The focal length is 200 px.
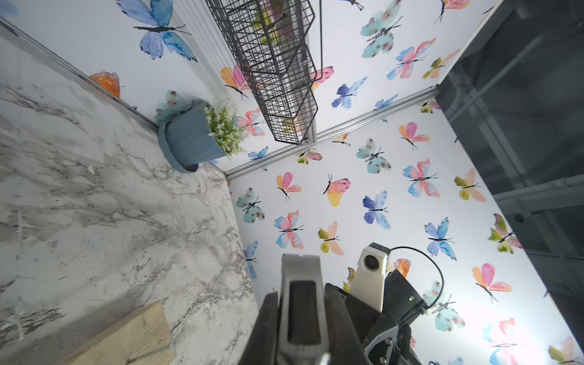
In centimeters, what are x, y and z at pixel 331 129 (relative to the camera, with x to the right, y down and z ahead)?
(15.1, -21.8, 84.7)

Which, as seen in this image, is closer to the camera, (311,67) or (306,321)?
(306,321)

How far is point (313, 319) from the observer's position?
0.07 metres

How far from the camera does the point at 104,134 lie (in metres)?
0.35

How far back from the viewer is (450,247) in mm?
712

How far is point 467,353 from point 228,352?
2.381 ft

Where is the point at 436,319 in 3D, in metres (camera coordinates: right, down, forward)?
(0.464, 0.410, 0.673)

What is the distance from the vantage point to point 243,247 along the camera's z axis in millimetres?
837

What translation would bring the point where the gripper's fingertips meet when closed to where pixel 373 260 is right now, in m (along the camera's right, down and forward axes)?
(0.104, 0.043, 0.179)

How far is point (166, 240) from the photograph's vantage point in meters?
0.41

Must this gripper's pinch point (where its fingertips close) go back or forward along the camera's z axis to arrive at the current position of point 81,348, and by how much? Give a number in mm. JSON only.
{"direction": "forward", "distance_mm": 125}

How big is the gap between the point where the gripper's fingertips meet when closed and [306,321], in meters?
0.03

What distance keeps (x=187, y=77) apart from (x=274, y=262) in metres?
0.64

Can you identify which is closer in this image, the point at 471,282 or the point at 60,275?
the point at 60,275

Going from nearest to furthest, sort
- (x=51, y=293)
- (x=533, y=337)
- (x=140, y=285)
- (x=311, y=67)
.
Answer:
(x=51, y=293) → (x=140, y=285) → (x=311, y=67) → (x=533, y=337)

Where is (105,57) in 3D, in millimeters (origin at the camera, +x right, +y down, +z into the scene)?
(-342, -216, 369)

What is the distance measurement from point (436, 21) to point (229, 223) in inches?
32.33

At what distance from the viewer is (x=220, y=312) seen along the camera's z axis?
0.51 metres

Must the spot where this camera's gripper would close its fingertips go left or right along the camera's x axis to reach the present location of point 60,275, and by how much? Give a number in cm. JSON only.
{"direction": "left", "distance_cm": 26.9}

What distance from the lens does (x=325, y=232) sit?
31.40 inches

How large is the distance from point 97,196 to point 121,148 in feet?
0.36

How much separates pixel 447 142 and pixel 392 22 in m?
0.51

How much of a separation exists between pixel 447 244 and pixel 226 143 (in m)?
0.79

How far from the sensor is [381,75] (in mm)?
656

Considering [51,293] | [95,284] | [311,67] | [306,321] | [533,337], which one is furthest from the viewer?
[533,337]

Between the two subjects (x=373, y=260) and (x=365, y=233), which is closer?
(x=373, y=260)

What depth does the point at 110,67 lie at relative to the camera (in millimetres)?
385
